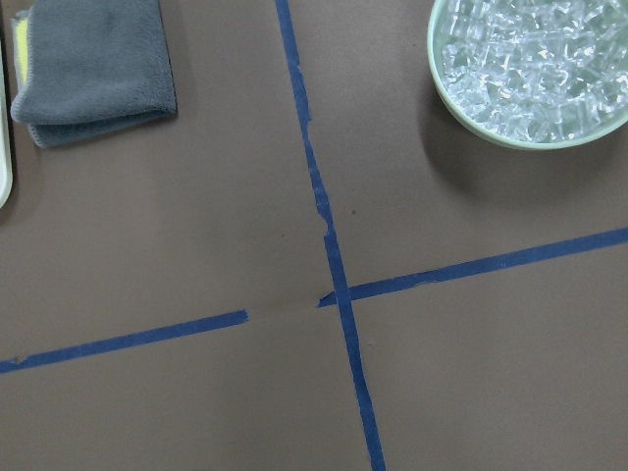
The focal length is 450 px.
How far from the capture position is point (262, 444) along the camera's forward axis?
329 millimetres

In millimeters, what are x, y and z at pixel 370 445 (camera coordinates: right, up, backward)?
(39, -149, -318)

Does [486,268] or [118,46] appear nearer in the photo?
[486,268]

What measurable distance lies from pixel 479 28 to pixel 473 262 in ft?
0.51

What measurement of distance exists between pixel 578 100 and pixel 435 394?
21.2 centimetres

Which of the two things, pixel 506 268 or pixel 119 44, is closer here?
pixel 506 268

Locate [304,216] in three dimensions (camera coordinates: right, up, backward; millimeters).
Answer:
(-8, 13, -337)

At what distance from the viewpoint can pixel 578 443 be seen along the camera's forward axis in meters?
0.30

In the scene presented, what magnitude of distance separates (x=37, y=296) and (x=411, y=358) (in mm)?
296

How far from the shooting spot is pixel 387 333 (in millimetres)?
322

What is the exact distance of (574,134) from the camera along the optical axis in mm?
272

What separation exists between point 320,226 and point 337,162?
0.161 feet

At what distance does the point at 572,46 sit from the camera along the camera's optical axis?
28.4 centimetres

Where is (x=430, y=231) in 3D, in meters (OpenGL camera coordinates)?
(0.082, 0.002, -0.323)

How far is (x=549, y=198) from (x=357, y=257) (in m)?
0.14

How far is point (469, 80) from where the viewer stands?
28.9cm

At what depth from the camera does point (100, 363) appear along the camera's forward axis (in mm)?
352

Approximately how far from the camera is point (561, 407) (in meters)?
0.30

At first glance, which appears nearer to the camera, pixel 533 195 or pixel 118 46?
pixel 533 195

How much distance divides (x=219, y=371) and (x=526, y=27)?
0.32m

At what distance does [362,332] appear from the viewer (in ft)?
1.06
